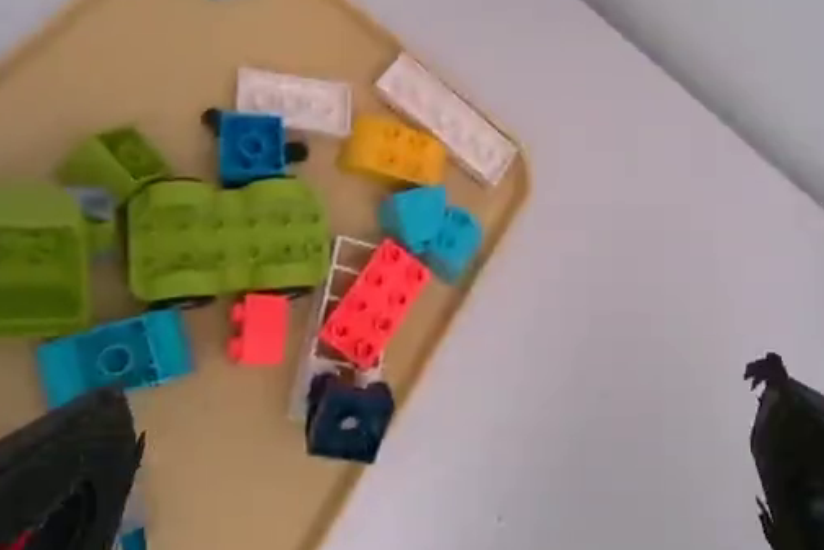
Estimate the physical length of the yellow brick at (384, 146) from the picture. About 58 millimeters.
